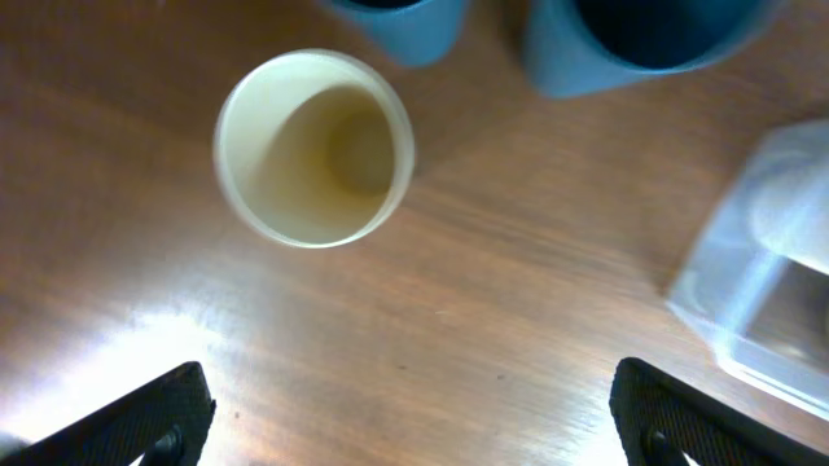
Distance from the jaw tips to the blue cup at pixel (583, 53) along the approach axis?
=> Around 13.7 centimetres
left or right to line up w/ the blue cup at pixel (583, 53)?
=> Right
